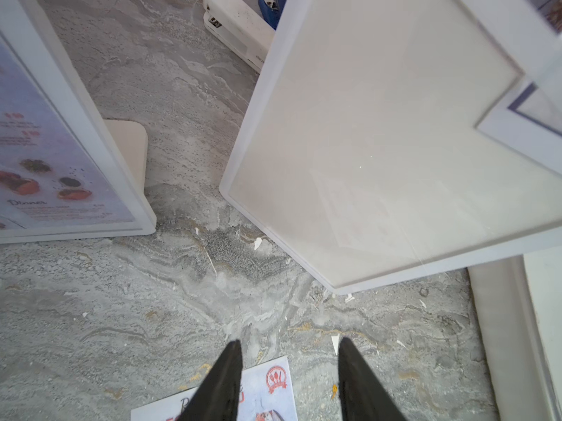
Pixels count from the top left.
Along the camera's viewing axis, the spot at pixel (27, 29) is 8 centimetres out.
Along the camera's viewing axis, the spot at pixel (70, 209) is 17 centimetres out.
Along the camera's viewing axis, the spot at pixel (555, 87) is 7 centimetres out.
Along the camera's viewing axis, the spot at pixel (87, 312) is 21 centimetres out.
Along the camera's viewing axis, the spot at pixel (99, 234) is 21 centimetres out.
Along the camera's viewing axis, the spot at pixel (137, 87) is 25 centimetres out.
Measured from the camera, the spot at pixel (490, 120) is 9 centimetres away.
